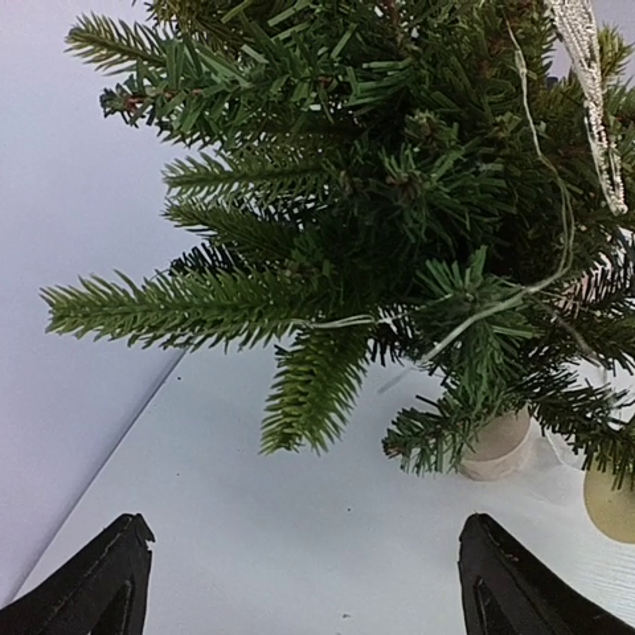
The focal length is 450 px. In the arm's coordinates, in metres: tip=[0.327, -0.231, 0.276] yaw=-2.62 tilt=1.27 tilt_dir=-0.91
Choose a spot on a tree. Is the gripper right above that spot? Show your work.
Tree: at (430, 211)
Going straight down, the gripper lands at: (450, 623)
Offset right in the picture ≈ 0.046 m, after correcting for the viewing angle (in raw pixels, the point is left of the landing spot)
Offset up in the picture ≈ 0.061 m
Picture right, in the arm's axes = (cos(yaw), sin(yaw)) = (cos(-2.62), sin(-2.62)) = (-0.867, -0.498)
Picture up, in the arm's axes = (-sin(yaw), cos(yaw)) = (0.498, -0.867)
Move = offset right * picture right + offset up * picture up = 0.046 * (-0.867, -0.498) + 0.061 * (0.498, -0.867) = (-0.010, -0.076) m
Target = tip + move = (0.327, -0.231) + (-0.010, -0.076) = (0.317, -0.307) m
Distance to move = sqrt((-0.010)^2 + (-0.076)^2) = 0.077 m
Lined up (within 0.02 m)? 0.077 >= 0.02, so no
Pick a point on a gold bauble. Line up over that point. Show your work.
Gold bauble: at (633, 516)
Going straight down, the gripper lands at: (450, 623)
Offset right in the picture ≈ 0.102 m
Offset up in the picture ≈ 0.012 m
Picture right, in the arm's axes = (cos(yaw), sin(yaw)) = (cos(-2.62), sin(-2.62)) = (-0.867, -0.498)
Picture up, in the arm's axes = (-sin(yaw), cos(yaw)) = (0.498, -0.867)
Move = offset right * picture right + offset up * picture up = 0.102 * (-0.867, -0.498) + 0.012 * (0.498, -0.867) = (-0.082, -0.061) m
Target = tip + move = (0.327, -0.231) + (-0.082, -0.061) = (0.245, -0.292) m
Distance to move = sqrt((-0.082)^2 + (-0.061)^2) = 0.102 m
Lined up before the move (within 0.02 m)? 0.102 >= 0.02, so no
